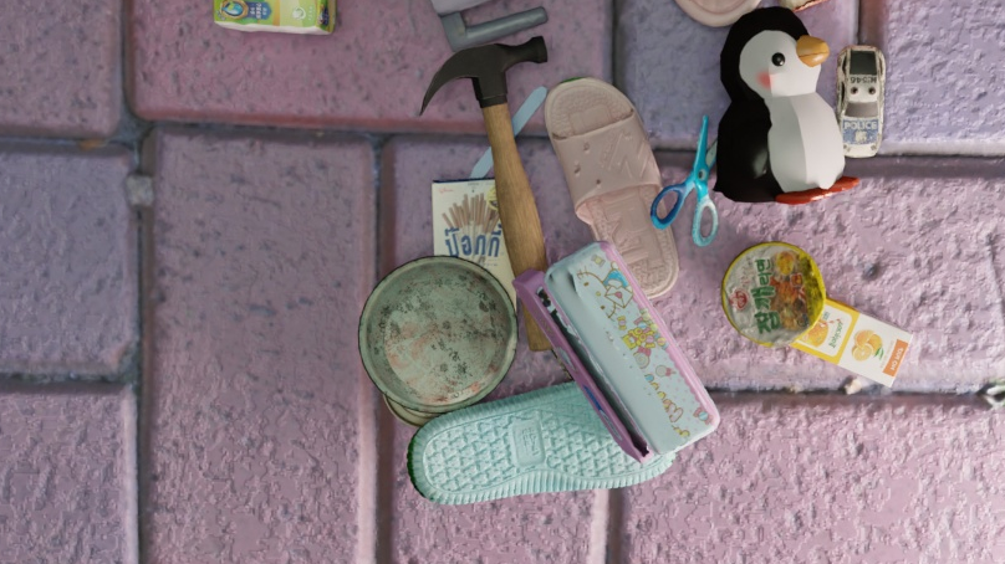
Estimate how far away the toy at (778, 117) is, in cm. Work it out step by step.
Edge pixels: (788, 8), (789, 204)
Real span across the line of sight ≈ 19.0 cm
Span in pixels = √((789 - 788)² + (204 - 8)²) = 196 px
Focal length ≈ 1140 px
Distance from the camera = focal length × real span / span in pixels = 1140 × 19.0 / 196 = 110.5 cm
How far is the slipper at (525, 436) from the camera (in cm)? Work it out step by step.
Edge pixels: (411, 483), (676, 454)
Real span across the line of sight ≈ 27.0 cm
Span in pixels = √((676 - 411)² + (483 - 454)²) = 267 px
Distance from the camera = focal length × real span / span in pixels = 1140 × 27.0 / 267 = 115.3 cm
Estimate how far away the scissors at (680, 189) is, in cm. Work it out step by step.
Edge pixels: (708, 116), (653, 225)
Real span across the line of sight ≈ 12.2 cm
Span in pixels = √((708 - 653)² + (225 - 116)²) = 122 px
Distance from the camera = focal length × real span / span in pixels = 1140 × 12.2 / 122 = 114.0 cm
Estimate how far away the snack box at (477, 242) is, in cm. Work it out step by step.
Edge pixels: (489, 178), (514, 306)
Real span across the line of sight ≈ 13.2 cm
Span in pixels = √((514 - 489)² + (306 - 178)²) = 130 px
Distance from the camera = focal length × real span / span in pixels = 1140 × 13.2 / 130 = 115.8 cm
